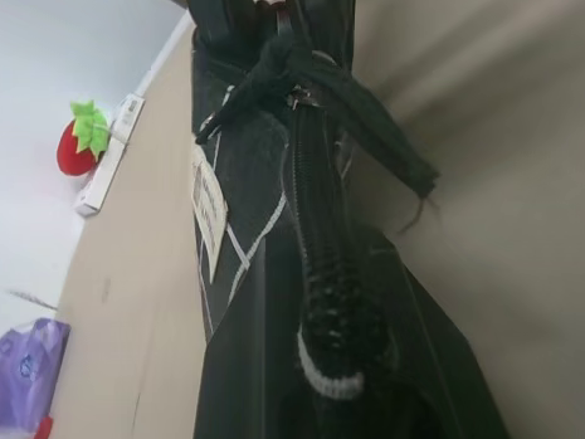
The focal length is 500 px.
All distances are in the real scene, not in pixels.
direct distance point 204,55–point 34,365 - 0.460 meters
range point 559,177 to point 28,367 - 0.525 meters
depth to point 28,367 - 0.493 meters
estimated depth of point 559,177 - 0.124 meters
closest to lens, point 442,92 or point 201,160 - point 201,160
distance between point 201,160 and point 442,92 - 0.088 meters
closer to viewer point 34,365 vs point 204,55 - point 204,55
